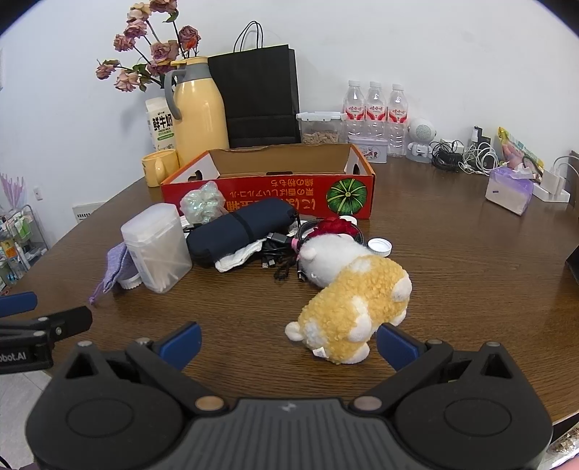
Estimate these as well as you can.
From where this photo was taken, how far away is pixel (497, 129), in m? Roughly 0.608 metres.
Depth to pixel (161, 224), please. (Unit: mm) Roughly 256 millimetres.
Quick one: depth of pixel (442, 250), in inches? Roughly 12.7 inches.
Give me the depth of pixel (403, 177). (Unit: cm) Roughly 56.5 centimetres.
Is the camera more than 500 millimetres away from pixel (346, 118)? Yes.
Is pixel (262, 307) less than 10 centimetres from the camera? No.
